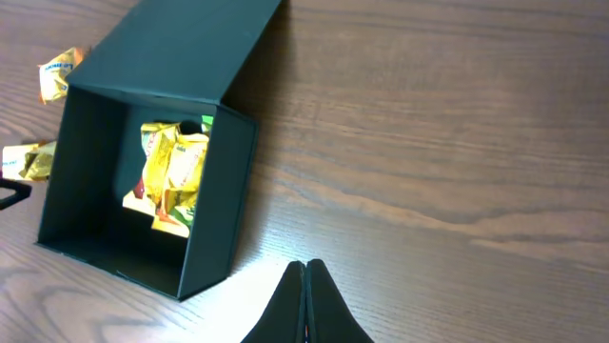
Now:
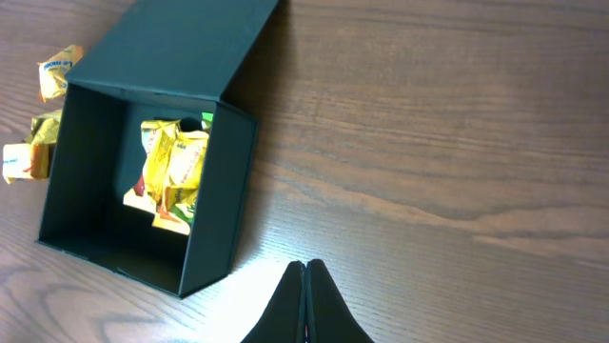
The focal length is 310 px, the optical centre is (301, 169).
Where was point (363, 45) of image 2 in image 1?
[362, 49]
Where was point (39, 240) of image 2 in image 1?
[38, 242]
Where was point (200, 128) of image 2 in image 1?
[200, 131]
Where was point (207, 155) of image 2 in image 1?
[207, 158]
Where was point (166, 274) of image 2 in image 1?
[166, 277]
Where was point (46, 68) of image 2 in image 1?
[46, 70]
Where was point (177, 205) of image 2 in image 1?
[176, 207]
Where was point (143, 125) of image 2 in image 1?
[143, 127]
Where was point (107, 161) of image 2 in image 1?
[106, 163]
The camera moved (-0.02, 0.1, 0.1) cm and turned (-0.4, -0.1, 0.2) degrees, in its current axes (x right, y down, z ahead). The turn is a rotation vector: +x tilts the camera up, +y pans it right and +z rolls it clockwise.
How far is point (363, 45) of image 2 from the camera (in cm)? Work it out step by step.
Same point in image 1: (362, 49)
Lens distortion: small
Corrected for the turn = (362, 49) rotated by (0.4, 0.1, -0.2) degrees = (362, 46)
Shift in x = 362 - 363 = -1 px, too small to triangulate
Depth by eye: about 32.3 cm
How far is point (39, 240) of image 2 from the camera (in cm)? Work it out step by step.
Same point in image 1: (38, 242)
Lens distortion: small
Corrected for the turn = (38, 242) rotated by (0.4, 0.1, -0.2) degrees = (40, 241)
Shift in x = 40 - 39 = 1 px, too small to triangulate
Depth by eye: about 33.2 cm
